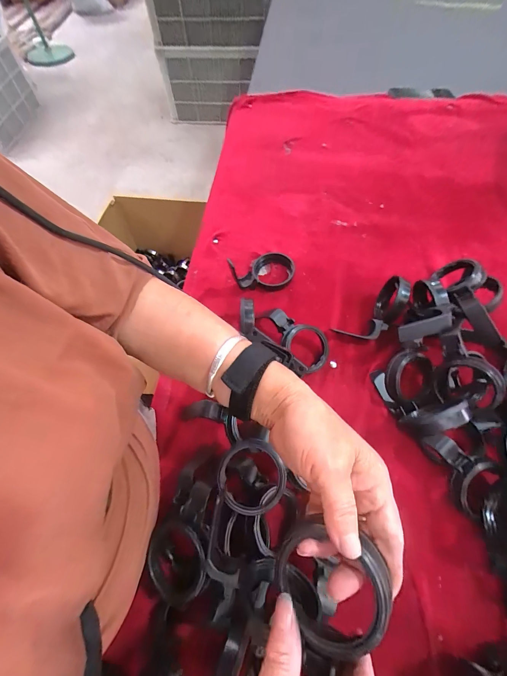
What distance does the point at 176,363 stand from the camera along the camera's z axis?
25.0 cm

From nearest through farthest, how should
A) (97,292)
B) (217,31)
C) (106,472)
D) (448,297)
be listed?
(106,472) < (97,292) < (448,297) < (217,31)

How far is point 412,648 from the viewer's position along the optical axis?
0.291 meters

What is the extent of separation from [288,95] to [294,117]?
0.070m

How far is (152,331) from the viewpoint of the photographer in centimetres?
24.8

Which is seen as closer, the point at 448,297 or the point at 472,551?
the point at 472,551

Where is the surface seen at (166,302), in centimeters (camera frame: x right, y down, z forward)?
(-7.6, -3.2, 25.4)

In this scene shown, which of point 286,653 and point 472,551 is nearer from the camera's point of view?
point 286,653

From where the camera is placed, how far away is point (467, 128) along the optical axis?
0.761 meters

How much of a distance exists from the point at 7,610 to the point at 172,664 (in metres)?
0.231

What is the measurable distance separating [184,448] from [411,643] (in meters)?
0.317

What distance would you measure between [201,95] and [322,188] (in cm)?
211.6

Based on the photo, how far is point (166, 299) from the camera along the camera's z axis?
10.14 inches

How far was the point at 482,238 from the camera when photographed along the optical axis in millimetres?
571

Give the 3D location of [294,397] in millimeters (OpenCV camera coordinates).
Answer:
(30, 44, 214)

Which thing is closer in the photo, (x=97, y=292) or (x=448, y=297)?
(x=97, y=292)

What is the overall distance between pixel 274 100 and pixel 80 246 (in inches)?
33.27

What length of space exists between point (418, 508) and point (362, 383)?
0.528ft

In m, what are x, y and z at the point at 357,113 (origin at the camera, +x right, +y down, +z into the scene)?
(0.264, -0.570, 0.736)

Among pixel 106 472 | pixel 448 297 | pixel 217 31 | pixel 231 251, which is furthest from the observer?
pixel 217 31

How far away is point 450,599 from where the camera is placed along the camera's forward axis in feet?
1.007

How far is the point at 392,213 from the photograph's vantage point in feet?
1.997

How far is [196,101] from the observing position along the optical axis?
224.4 cm
